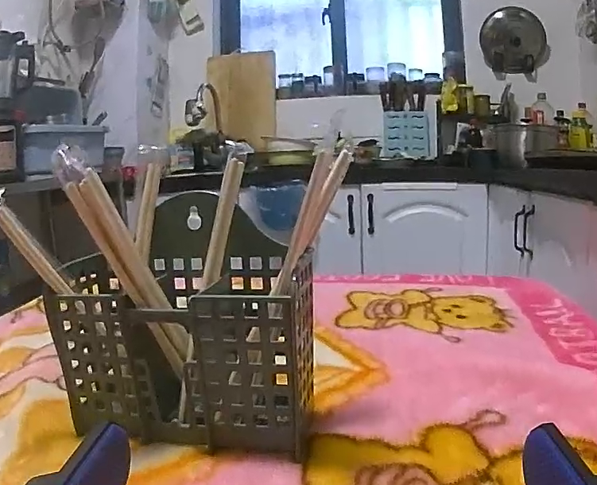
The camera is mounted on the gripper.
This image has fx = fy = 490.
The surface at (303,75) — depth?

217.7cm

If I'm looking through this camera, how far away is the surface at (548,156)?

103.4cm

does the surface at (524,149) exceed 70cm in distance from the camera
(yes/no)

Yes

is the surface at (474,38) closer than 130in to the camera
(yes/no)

Yes

